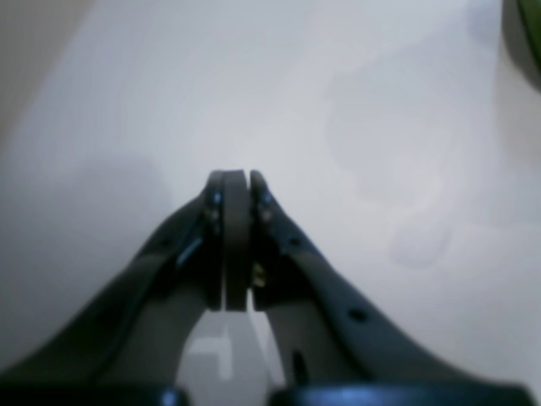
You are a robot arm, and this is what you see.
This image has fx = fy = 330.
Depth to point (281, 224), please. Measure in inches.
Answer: 3.6 in
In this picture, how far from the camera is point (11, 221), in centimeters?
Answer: 18.8 cm
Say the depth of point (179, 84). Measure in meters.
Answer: 0.185 m
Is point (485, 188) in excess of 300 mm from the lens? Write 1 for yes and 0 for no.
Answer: 0
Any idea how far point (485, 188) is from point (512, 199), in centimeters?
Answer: 1.0 cm
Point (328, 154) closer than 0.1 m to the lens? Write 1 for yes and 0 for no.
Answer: 0
